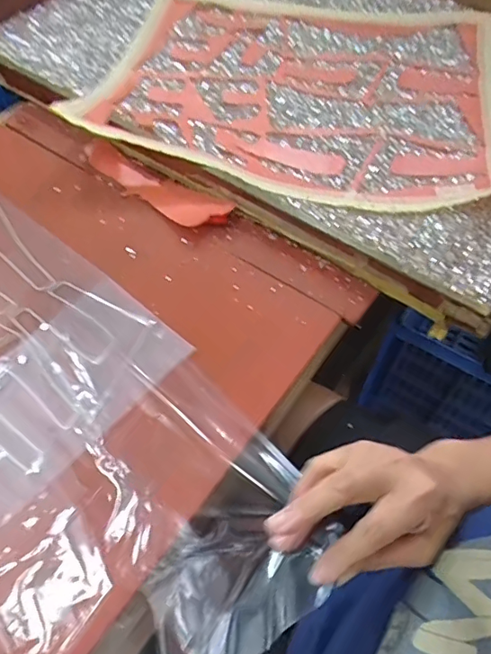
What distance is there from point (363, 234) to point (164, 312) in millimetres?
259

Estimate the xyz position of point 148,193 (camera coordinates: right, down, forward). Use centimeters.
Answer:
(-12.5, -17.1, 66.7)

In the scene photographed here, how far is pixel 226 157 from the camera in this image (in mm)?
696

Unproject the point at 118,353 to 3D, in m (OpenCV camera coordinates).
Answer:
(-0.134, 0.028, 0.538)

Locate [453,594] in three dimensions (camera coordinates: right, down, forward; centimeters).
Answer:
(11.5, 14.7, 27.1)

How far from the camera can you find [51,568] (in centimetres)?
42.6

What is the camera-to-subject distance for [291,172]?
688 millimetres

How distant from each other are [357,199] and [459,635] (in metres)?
0.520

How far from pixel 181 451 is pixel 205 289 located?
8.84 inches

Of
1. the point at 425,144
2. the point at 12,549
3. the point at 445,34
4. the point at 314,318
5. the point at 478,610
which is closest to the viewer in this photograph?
the point at 478,610

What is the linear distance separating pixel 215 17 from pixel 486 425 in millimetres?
889

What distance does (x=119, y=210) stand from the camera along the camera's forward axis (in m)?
0.656

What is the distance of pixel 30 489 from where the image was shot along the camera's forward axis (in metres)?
0.468

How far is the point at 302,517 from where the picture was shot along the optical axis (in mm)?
278

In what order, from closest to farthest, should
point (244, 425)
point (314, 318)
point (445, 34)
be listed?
point (244, 425), point (314, 318), point (445, 34)

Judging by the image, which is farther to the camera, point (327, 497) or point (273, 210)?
point (273, 210)

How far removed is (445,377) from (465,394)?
0.052 meters

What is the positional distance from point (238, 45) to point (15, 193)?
44.6 centimetres

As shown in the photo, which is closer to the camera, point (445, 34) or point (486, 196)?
point (486, 196)

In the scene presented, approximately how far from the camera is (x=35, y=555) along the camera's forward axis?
0.432 m

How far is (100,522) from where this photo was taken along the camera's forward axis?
1.448 feet

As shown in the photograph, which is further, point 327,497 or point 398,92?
point 398,92

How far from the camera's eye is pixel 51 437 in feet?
1.616
